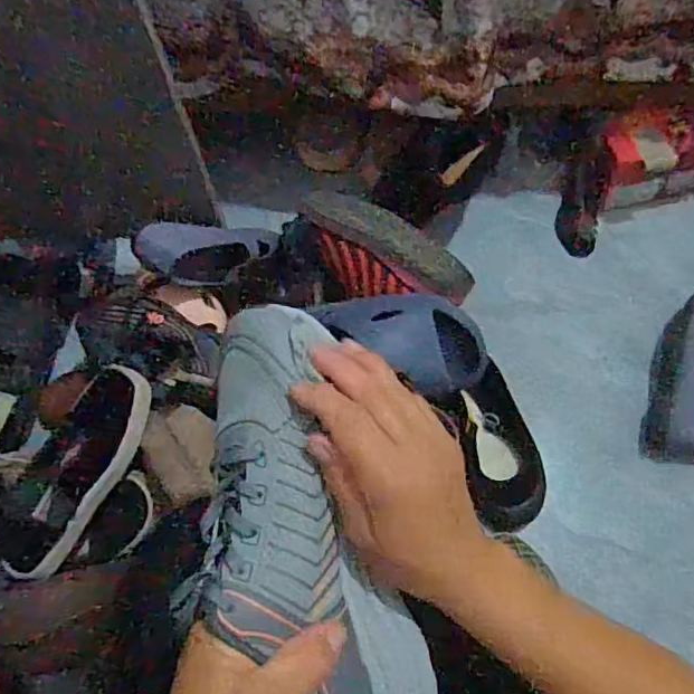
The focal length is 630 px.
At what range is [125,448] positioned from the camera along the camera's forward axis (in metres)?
0.64

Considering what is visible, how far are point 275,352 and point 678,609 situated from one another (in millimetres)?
636

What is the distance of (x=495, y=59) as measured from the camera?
746 mm

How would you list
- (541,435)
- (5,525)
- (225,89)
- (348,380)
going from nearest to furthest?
1. (348,380)
2. (5,525)
3. (225,89)
4. (541,435)

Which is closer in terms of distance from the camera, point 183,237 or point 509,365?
point 183,237

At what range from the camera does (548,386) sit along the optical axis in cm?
83.6

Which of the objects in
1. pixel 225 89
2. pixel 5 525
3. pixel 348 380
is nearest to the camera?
pixel 348 380

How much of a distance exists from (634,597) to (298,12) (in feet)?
2.50

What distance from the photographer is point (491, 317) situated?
891 mm

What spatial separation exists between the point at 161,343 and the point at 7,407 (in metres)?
0.17

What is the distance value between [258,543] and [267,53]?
1.909ft

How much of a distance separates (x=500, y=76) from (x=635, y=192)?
27.5 centimetres

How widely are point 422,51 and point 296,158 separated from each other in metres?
0.18

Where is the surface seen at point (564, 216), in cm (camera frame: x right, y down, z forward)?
(31.2, -18.4, 90.0)

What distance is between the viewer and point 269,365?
0.35 metres

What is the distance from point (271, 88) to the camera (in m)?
0.74

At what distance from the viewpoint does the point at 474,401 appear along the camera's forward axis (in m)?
0.78

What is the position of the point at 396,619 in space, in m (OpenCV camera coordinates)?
(0.027, 0.150, 0.336)

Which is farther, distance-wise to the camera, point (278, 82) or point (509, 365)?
point (509, 365)

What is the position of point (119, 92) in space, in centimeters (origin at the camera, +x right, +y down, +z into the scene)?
(-22.3, -24.8, 66.1)

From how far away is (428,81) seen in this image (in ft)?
2.49

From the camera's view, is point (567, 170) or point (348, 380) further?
point (567, 170)

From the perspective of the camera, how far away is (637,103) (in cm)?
81.4
